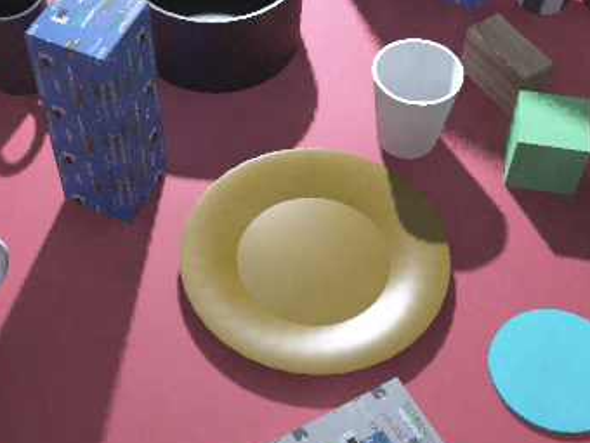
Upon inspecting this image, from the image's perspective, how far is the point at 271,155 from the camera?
2.962ft

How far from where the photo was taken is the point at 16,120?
937 millimetres

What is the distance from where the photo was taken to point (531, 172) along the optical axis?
0.890m

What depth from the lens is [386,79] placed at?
2.979ft

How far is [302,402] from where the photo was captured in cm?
78.1

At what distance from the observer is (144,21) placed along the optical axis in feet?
2.463

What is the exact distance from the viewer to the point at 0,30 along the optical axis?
88.5cm
